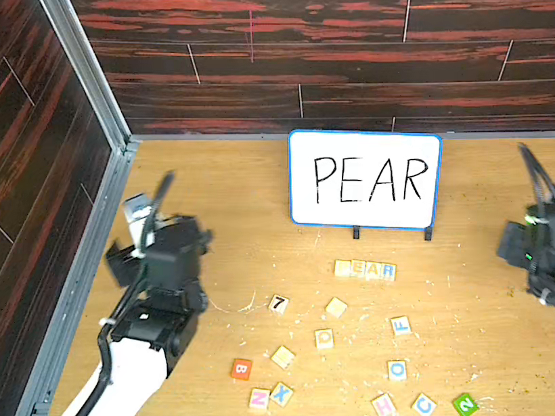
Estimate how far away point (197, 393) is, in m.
0.847
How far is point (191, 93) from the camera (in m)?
1.138
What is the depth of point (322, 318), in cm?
92.7
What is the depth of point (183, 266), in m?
0.619
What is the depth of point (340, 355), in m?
0.881
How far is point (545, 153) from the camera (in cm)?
118.2
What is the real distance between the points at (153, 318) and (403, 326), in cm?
46.9
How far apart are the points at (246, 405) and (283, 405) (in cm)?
6.3
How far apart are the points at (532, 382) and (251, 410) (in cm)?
48.0
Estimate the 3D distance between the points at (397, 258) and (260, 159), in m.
0.401
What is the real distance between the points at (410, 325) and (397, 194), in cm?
25.5
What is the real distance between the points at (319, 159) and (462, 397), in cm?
49.4
